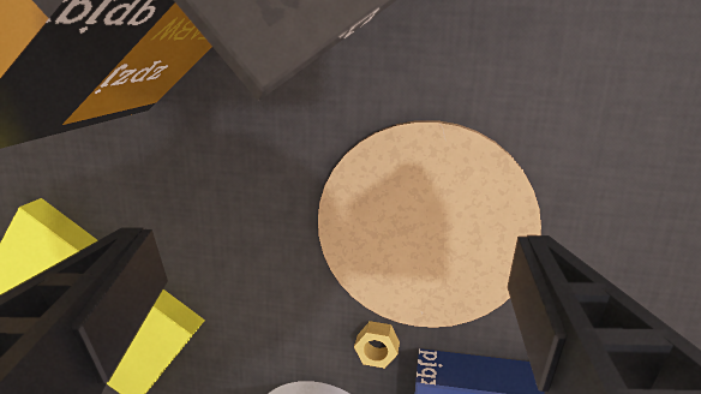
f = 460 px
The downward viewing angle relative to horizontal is 67 deg.
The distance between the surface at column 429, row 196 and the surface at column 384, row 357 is 7.3 centimeters.
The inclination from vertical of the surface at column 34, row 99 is 0 deg.
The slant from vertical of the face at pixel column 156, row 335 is 90 deg.
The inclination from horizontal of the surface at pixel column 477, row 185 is 0 deg.
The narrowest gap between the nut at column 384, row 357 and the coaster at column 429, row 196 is 0.5 centimeters.
